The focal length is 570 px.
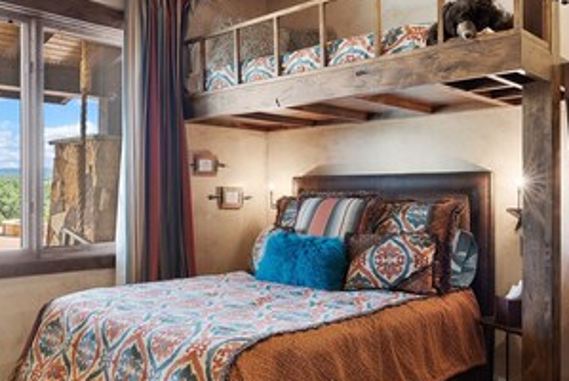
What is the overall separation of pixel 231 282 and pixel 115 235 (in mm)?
1063

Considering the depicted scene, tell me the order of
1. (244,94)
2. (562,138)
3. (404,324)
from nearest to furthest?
(404,324)
(562,138)
(244,94)

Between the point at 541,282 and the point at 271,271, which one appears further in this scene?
the point at 271,271

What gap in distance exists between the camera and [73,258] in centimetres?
363

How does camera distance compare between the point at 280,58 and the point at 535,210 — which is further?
the point at 280,58

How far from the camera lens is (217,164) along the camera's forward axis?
4505 mm

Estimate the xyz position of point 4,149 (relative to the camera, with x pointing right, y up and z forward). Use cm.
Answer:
(-171, 25, 344)

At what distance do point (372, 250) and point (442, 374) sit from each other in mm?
771

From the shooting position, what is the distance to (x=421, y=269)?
307 centimetres

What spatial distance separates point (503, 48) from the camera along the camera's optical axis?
8.48 ft

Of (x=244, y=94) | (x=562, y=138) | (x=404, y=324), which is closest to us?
(x=404, y=324)

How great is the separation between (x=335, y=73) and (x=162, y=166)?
1.46 m

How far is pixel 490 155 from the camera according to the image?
3.59 meters

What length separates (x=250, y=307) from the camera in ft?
8.71

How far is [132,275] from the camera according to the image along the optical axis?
12.3ft

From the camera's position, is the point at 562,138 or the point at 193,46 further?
the point at 193,46

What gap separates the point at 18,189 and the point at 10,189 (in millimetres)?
43

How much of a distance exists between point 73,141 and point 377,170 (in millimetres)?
2123

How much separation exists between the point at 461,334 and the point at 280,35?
211 cm

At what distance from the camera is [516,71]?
256cm

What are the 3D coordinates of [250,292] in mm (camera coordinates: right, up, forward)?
(-188, -558, 3073)

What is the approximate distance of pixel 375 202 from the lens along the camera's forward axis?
3.69 meters

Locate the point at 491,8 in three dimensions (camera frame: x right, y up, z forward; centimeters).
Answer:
(100, 87, 275)
